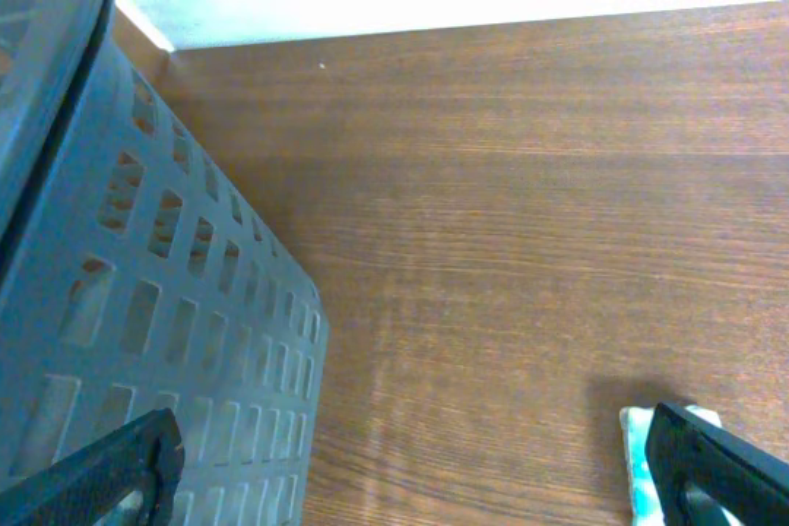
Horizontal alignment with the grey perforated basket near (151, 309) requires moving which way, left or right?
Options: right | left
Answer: left
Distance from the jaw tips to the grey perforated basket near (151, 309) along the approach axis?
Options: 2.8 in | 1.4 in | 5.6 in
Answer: 2.8 in
